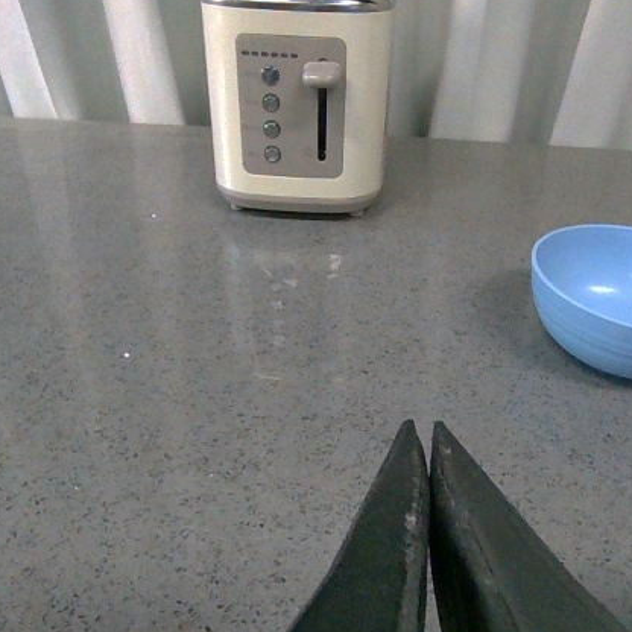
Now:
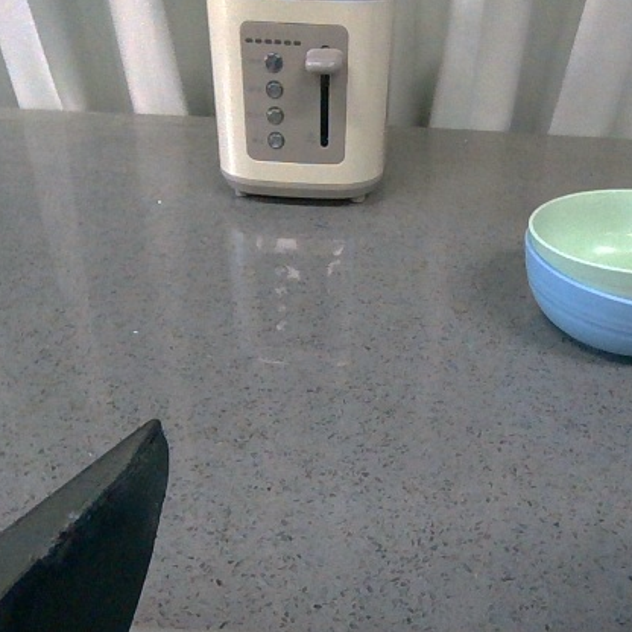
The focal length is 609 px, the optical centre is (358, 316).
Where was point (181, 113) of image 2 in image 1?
[177, 122]
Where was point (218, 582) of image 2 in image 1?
[206, 629]
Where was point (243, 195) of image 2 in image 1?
[239, 209]
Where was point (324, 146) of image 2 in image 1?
[321, 160]
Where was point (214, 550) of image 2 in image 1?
[204, 593]
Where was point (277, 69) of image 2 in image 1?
[273, 82]
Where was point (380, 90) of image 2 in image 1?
[379, 103]
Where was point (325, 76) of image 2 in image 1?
[323, 90]
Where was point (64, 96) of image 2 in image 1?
[59, 105]
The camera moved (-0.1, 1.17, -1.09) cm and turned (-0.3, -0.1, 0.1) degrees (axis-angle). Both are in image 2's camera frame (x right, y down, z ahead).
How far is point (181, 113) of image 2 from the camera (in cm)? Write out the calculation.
Same point in image 1: (177, 122)
Lens distortion: small
Without the rotation = (177, 122) rotated by (0.3, 0.1, -0.1) degrees = (178, 119)
Shift in y = 119 - 113 = 6 px, too small to triangulate
Depth by eye ≈ 78.5 cm
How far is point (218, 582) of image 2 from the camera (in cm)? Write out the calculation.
Same point in image 1: (206, 629)
Lens distortion: small
Without the rotation = (206, 629) rotated by (0.3, 0.1, -0.1) degrees = (208, 625)
Shift in y = 625 - 582 = 43 px
Pixels from centre = 625 - 316 = 309 px
Depth = (focal length * move down - pixels from centre * move ahead) / shift = (609 * 1.17 - 309 * (-1.09)) / 43 = (712.53 - (-336.81)) / 43 = 1049.34 / 43 = 24.4 cm
